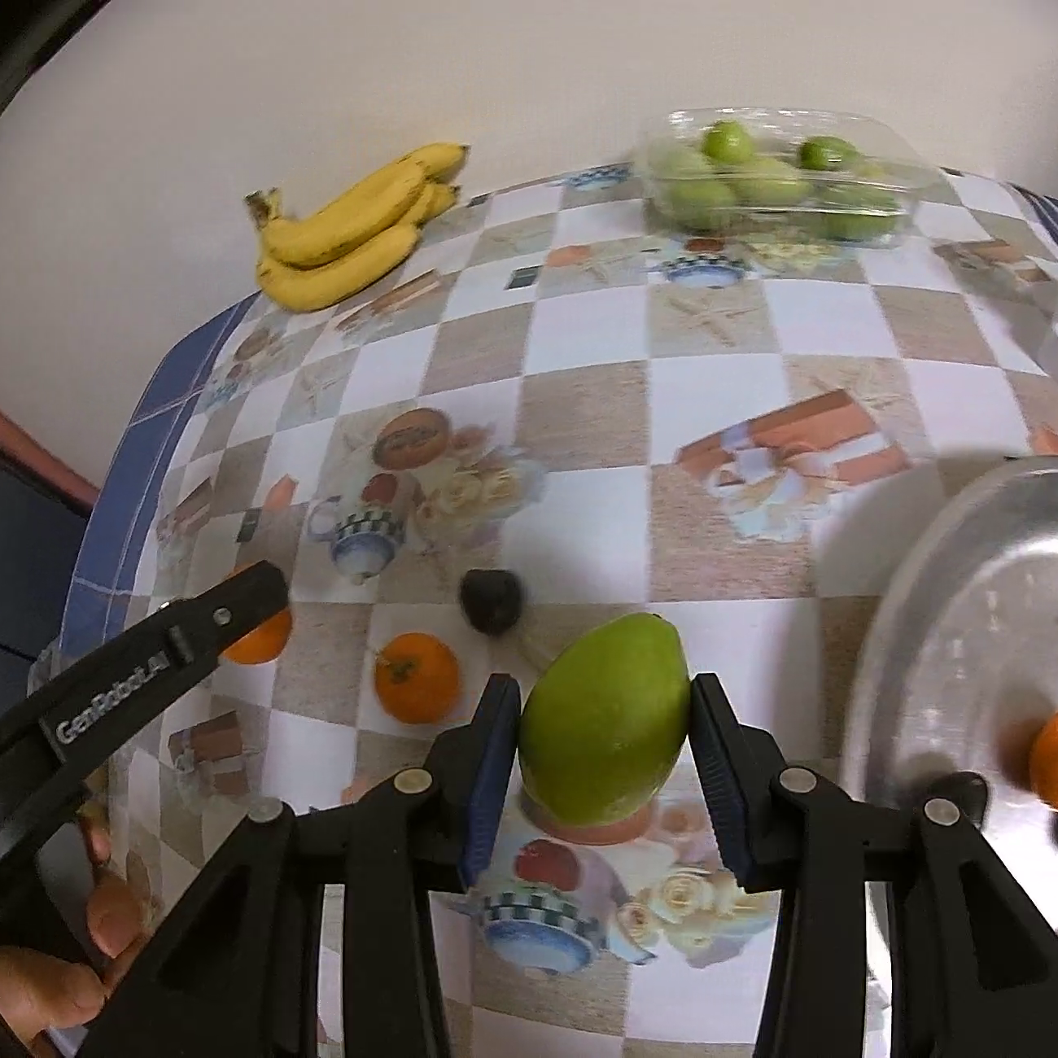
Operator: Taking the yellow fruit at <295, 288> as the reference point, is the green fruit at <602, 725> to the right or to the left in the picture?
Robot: right
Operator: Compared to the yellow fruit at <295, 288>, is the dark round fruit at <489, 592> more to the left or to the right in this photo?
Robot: right
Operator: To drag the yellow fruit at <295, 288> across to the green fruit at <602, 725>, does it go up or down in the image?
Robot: down
